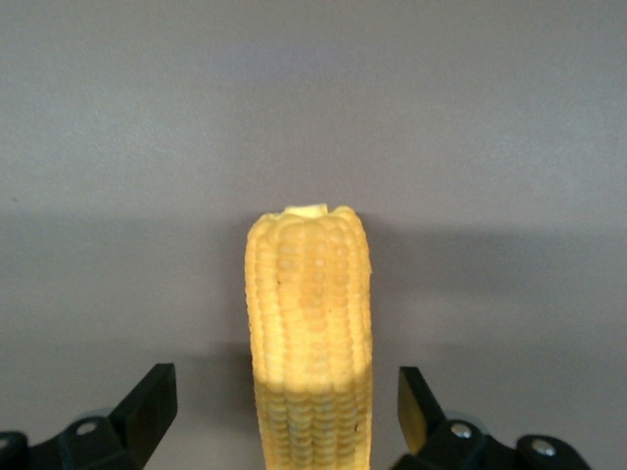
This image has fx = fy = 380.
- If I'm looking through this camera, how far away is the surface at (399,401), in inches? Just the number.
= 5.7
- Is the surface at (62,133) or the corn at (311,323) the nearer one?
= corn at (311,323)
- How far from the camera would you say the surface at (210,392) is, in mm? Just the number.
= 185
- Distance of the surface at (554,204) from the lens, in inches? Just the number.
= 6.9
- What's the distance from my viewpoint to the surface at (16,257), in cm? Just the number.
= 17.6
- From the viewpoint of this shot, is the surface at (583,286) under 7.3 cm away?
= No.
